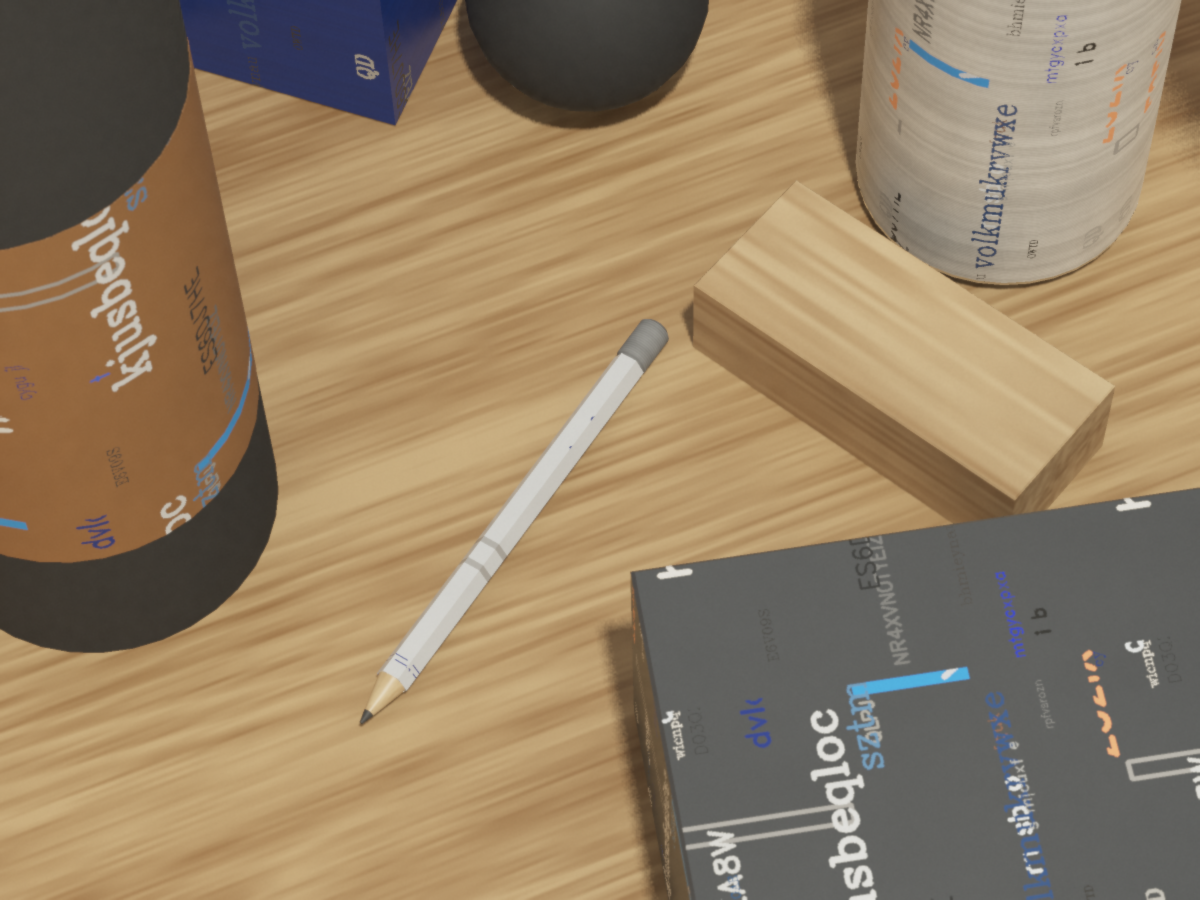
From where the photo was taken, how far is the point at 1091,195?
707 millimetres

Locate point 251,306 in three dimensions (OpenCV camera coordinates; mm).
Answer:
(-79, -33, 736)

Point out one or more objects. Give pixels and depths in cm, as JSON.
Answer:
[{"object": "pencil", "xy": [516, 515], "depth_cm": 69.8}]

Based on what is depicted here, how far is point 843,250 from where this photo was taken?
0.710m

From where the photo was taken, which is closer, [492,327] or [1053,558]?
[1053,558]

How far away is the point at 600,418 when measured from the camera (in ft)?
2.335

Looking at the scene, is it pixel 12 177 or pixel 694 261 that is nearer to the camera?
pixel 12 177

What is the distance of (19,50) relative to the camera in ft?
1.732

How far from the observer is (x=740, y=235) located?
743 mm

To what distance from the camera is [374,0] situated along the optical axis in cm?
72.2

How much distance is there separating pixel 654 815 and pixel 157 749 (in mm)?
106

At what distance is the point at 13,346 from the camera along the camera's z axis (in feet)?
1.929

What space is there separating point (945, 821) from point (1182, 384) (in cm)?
16.1

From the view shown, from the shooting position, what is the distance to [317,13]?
0.734m

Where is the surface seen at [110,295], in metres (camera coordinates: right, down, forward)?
(-0.089, -0.028, 0.586)

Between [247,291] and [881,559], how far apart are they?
0.603ft

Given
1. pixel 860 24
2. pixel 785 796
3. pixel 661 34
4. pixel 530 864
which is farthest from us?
pixel 860 24

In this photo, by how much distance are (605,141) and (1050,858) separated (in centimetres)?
23.5
